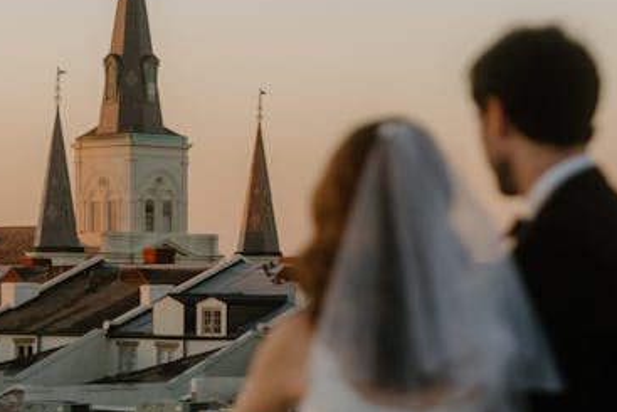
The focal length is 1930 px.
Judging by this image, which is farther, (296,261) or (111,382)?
(111,382)

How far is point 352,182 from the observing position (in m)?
3.01

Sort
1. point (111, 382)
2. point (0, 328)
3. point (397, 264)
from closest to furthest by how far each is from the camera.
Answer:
point (397, 264) → point (111, 382) → point (0, 328)

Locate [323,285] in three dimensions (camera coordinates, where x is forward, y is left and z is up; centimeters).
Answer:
(305, -2, -12)

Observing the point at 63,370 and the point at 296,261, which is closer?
the point at 296,261

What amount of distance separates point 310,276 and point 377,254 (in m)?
0.14

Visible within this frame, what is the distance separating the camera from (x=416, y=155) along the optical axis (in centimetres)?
301

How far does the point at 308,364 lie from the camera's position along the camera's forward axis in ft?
10.0

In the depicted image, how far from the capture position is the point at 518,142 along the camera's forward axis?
327 cm

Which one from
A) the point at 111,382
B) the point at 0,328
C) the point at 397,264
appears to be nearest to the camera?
the point at 397,264

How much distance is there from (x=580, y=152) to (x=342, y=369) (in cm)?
60

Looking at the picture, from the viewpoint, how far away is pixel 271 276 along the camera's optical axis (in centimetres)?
7306

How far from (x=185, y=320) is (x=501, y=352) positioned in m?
63.4

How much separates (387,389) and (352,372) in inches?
2.4

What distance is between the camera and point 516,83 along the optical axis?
323cm

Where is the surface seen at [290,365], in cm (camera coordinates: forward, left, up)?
(312, 3, -26)

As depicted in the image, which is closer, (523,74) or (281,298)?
(523,74)

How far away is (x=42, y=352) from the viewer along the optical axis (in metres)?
72.6

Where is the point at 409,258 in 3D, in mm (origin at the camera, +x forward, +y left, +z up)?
(2961, -154, -80)

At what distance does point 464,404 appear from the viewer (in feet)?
9.93

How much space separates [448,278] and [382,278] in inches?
4.0

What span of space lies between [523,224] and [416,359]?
424 mm

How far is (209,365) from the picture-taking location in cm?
5790
